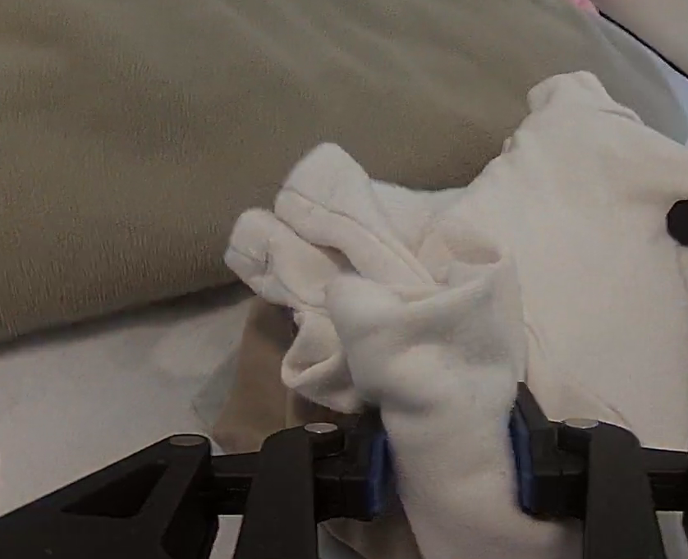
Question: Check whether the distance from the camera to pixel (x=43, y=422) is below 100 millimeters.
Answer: No

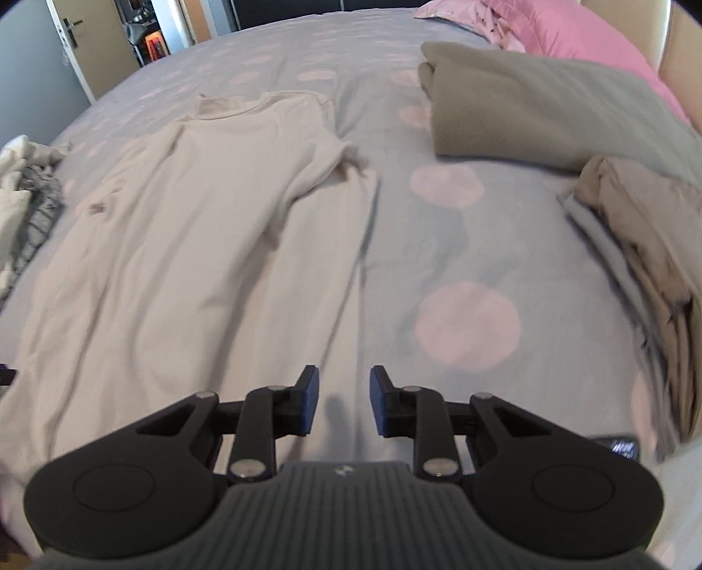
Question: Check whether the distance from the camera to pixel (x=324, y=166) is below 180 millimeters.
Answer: No

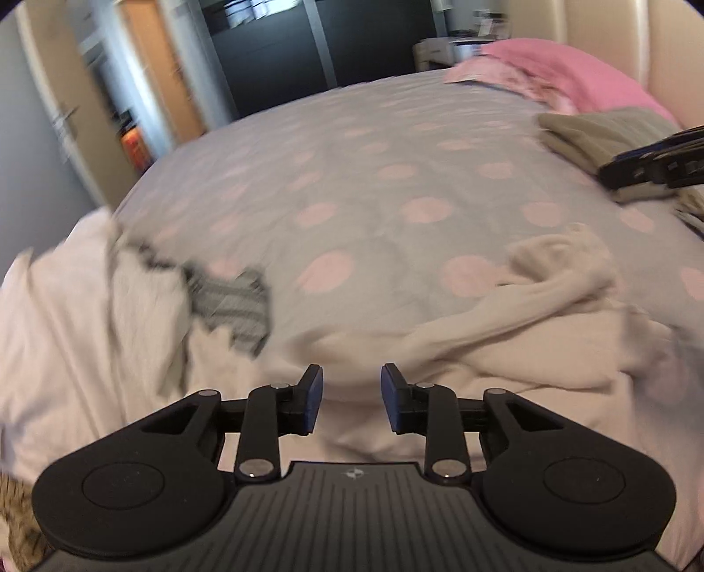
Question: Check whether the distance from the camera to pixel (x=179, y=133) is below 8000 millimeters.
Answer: Yes

